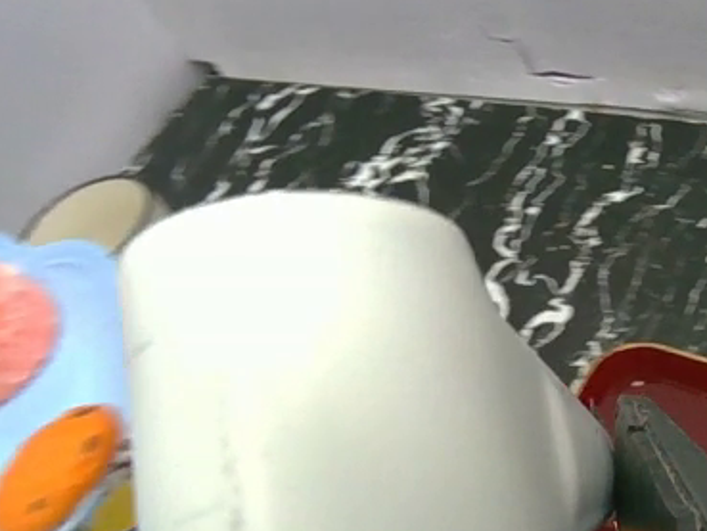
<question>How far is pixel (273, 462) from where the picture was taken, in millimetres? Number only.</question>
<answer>74</answer>
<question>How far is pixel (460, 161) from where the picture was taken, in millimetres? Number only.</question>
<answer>608</answer>
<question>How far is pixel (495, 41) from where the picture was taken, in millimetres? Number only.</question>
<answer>634</answer>
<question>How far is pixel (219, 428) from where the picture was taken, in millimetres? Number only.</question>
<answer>76</answer>
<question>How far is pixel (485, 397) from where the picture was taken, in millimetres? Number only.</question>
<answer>86</answer>
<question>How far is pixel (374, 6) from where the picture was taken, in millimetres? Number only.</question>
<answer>678</answer>
